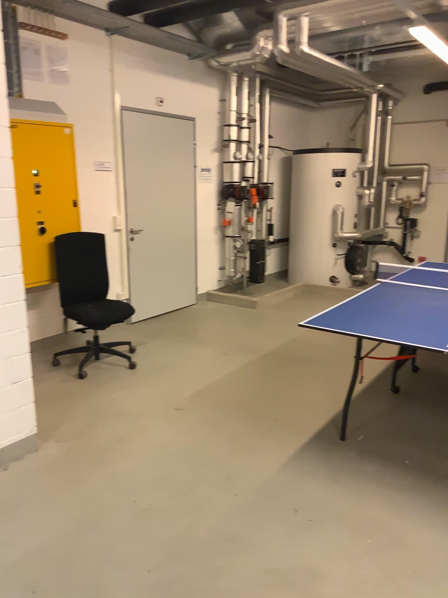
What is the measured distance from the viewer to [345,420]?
311 cm

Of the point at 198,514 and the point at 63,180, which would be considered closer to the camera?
the point at 198,514

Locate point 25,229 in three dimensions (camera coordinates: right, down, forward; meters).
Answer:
(-1.57, -0.51, 3.95)

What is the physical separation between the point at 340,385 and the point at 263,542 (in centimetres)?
187

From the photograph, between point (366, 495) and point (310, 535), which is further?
point (366, 495)

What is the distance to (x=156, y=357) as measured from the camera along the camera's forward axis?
439cm

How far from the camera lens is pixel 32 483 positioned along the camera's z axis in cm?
254

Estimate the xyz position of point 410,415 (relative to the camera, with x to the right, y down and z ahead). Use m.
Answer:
(1.25, 0.82, 3.31)

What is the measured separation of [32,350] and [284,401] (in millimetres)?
2366

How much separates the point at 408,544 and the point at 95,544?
1.34m

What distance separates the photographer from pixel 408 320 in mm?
2811

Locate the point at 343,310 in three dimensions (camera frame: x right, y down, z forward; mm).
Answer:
(737, 112, 3045)

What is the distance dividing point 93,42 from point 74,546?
423cm

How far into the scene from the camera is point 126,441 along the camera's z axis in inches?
117

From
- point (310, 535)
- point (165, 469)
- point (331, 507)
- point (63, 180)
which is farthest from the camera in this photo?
point (63, 180)

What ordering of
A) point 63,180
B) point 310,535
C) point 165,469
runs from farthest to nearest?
point 63,180, point 165,469, point 310,535

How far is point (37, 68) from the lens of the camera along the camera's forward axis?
13.5 ft

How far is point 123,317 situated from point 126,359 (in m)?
0.37

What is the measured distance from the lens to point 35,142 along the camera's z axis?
12.8 feet

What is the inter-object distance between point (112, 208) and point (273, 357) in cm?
218

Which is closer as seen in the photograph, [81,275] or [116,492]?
[116,492]

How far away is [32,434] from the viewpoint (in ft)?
9.31

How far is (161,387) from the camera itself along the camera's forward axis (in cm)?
375
